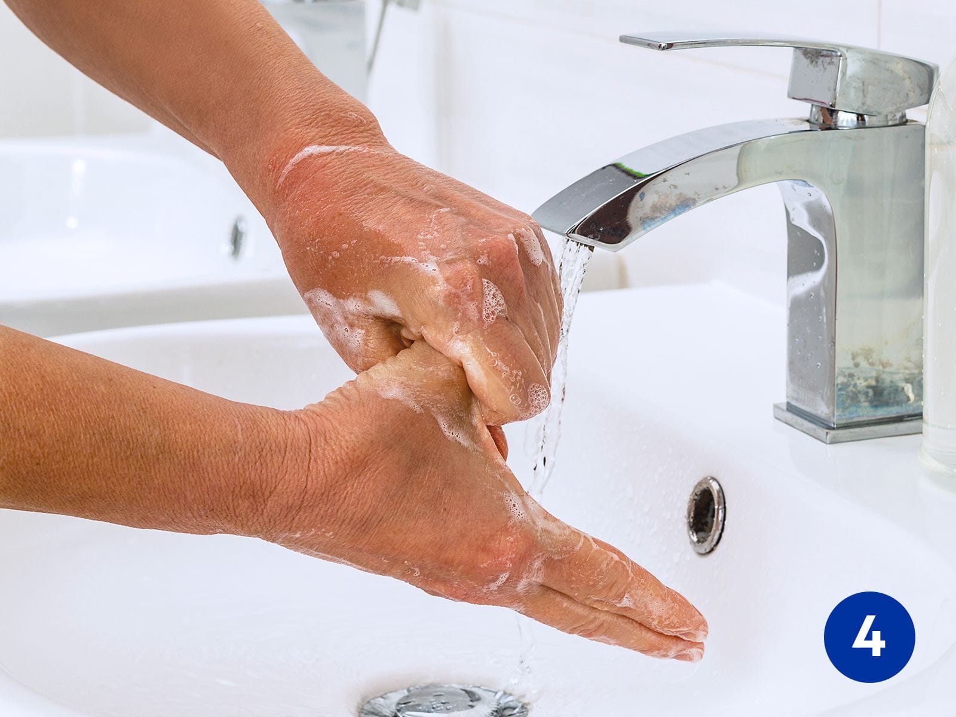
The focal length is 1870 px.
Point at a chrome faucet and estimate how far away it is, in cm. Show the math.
Pixel: (826, 222)
Endpoints: (683, 33), (921, 425)
Size in pixels = √((921 − 683)² + (425 − 33)²) = 459 px
Physical size ≈ 18.6 cm
Depth = focal length × physical size / size in pixels = 1870 × 18.6 / 459 = 75.8 cm
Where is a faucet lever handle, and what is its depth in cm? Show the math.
Pixel: (824, 71)
Endpoints: (621, 36), (930, 91)
Size in pixels = √((930 − 621)² + (91 − 36)²) = 314 px
Physical size ≈ 12.4 cm
Depth = focal length × physical size / size in pixels = 1870 × 12.4 / 314 = 73.8 cm
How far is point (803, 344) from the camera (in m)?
0.793
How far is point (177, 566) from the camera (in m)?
0.873
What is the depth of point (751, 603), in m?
0.761
